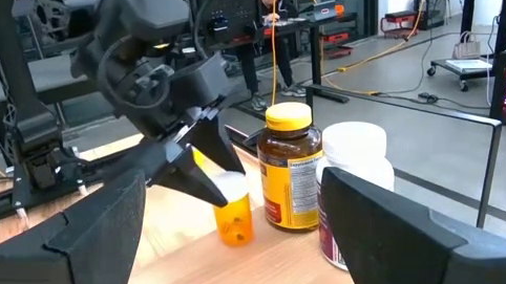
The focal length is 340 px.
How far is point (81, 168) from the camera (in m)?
0.668
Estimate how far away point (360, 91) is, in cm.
309.1
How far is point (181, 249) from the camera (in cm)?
38.1
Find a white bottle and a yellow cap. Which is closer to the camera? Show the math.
White bottle: at (354, 138), depth ≈ 28.6 cm
Yellow cap: at (287, 115), depth ≈ 34.7 cm
Comparison: 28.6 < 34.7
Answer: white bottle
